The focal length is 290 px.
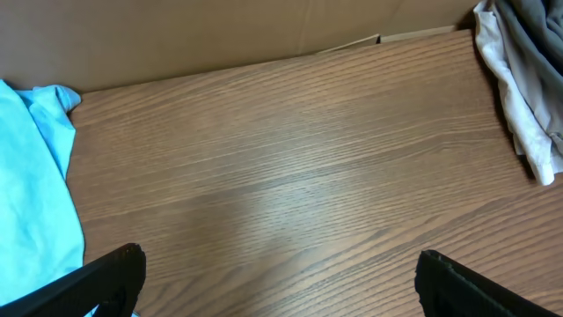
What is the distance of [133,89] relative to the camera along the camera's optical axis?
1.233ft

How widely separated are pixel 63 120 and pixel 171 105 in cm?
12.7

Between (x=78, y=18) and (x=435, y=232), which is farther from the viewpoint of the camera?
(x=435, y=232)

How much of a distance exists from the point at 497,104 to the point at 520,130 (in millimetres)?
53

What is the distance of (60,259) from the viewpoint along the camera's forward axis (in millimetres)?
315

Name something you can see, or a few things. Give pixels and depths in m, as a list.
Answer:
- tee [32,194]: 0.317 m

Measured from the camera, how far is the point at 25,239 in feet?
1.012

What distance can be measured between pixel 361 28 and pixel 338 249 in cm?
30.7

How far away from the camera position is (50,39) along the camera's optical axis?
27.5 centimetres

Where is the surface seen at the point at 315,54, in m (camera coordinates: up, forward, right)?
(0.154, 0.418, 0.047)

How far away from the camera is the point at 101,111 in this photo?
366mm

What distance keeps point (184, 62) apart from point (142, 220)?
20.3cm

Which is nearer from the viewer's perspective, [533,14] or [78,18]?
[78,18]

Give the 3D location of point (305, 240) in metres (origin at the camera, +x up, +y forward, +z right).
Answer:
(-0.099, 0.349, 0.028)

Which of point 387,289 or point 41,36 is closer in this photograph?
point 41,36

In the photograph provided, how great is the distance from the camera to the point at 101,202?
340 mm

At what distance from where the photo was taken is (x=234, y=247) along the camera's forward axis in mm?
341

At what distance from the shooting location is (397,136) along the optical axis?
1.279 feet
